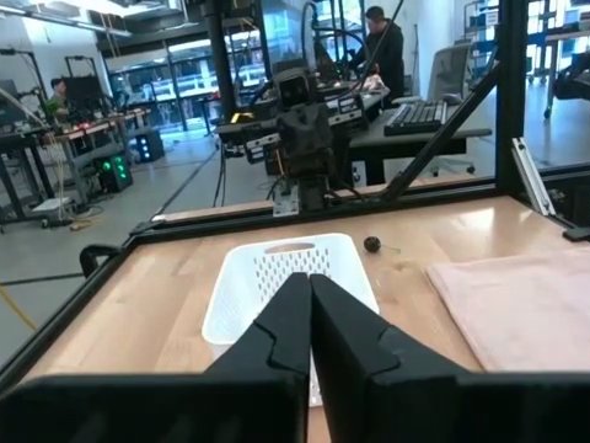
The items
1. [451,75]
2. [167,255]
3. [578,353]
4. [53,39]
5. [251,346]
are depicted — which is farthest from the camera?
[53,39]

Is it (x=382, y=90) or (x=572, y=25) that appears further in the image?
(x=572, y=25)

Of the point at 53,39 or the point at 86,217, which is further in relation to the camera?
the point at 53,39

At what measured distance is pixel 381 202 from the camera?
76.9cm

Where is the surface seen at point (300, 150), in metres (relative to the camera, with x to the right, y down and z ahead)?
(0.007, -0.099, 0.561)

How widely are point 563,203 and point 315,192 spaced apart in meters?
0.467

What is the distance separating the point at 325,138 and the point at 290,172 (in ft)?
0.585

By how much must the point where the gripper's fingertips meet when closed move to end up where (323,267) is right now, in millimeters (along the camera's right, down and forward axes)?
(30, 37, 384)

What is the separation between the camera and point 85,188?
13.137 ft

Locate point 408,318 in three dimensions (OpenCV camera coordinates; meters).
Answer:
(0.127, 0.109, 0.452)

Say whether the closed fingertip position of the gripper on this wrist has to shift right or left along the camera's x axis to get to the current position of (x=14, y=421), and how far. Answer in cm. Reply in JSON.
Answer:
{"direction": "left", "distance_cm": 3.0}

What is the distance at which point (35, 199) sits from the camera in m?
3.792

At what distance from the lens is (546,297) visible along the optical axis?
0.449m

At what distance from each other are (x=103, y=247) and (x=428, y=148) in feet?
2.025

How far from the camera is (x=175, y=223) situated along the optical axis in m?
0.827

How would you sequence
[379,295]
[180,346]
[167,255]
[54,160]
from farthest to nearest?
[54,160], [167,255], [379,295], [180,346]

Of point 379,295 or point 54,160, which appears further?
point 54,160

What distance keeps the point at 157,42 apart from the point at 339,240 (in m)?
4.982

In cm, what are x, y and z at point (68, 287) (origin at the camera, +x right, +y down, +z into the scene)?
(-146.9, 42.5, 248.8)

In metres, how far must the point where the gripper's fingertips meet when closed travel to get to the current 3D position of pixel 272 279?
0.395

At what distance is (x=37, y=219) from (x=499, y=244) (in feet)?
14.315

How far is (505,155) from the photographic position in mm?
737

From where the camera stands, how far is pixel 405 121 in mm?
1101

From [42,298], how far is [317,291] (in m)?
2.825

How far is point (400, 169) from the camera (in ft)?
3.554

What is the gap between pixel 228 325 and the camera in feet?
1.312

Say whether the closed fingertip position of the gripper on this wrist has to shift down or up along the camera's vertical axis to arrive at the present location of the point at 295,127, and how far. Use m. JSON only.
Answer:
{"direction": "up", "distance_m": 0.150}
